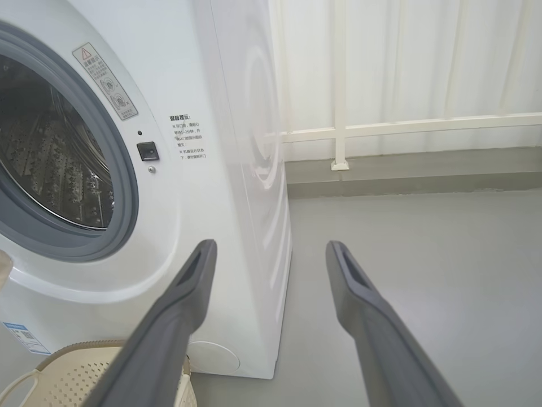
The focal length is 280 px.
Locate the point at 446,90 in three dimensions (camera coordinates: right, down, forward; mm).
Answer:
(686, -442, 1131)

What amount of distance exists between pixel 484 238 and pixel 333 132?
0.673 m

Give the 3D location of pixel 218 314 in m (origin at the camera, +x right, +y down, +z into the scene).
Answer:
(-0.086, 0.178, 0.431)

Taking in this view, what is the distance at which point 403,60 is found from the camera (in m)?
1.117

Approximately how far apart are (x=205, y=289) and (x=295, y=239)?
888mm

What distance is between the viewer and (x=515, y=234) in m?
0.841

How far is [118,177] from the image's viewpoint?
352 mm

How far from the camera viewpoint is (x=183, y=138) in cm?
29.9

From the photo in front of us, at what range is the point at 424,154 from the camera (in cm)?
130.5

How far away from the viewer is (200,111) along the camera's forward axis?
11.18 inches

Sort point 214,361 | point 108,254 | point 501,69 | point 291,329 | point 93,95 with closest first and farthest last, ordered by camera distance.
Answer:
point 93,95 < point 108,254 < point 214,361 < point 291,329 < point 501,69

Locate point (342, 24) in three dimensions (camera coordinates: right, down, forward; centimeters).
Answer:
(25.5, -64.6, 105.5)

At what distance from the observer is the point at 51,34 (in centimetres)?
28.6

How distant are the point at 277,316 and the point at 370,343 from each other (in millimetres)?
543

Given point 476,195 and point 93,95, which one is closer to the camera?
point 93,95

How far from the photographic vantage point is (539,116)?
108.8 centimetres

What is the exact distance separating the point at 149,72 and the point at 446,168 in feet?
3.916

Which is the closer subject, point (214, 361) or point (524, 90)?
point (214, 361)

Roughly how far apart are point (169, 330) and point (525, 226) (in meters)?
1.149

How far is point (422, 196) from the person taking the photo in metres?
1.134

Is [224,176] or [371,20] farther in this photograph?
[371,20]

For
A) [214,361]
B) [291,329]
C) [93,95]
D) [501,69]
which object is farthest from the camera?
[501,69]

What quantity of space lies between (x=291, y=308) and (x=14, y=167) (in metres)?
0.658
